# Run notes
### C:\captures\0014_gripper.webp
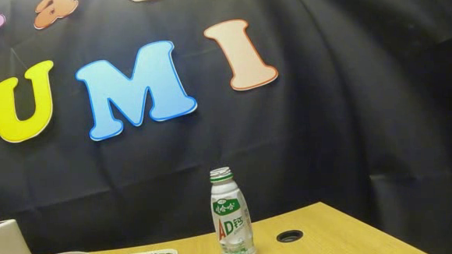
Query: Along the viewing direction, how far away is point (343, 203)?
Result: It's 70.5 cm away.
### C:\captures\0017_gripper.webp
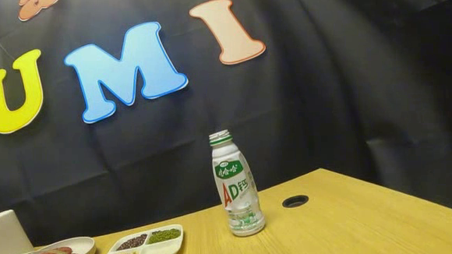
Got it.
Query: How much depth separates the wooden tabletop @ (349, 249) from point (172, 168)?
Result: About 44.3 cm.
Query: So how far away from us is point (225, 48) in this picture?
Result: Somewhere near 76.4 cm.
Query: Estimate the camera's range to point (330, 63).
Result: Depth: 76.1 cm.
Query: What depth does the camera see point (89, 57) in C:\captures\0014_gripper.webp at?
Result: I'd estimate 73.3 cm.
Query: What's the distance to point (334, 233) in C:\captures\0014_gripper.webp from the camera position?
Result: Depth: 40.6 cm.
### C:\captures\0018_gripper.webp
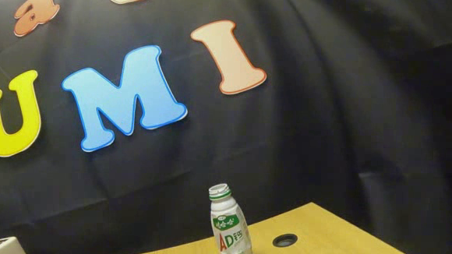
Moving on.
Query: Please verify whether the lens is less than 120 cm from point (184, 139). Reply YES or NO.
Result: YES
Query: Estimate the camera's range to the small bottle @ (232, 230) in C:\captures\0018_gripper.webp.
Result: Close to 38.0 cm.
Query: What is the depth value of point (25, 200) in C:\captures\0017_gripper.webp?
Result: That's 59.9 cm.
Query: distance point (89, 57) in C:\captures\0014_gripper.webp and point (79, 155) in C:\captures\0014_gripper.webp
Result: I'd say 37.6 cm.
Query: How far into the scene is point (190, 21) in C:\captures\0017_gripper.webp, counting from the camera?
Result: It's 76.6 cm away.
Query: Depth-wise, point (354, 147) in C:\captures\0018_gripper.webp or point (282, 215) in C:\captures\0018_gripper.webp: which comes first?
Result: Point (282, 215) in C:\captures\0018_gripper.webp sits closer.
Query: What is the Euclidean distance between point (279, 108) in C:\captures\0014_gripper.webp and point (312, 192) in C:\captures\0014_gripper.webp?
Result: The distance is about 29.7 cm.
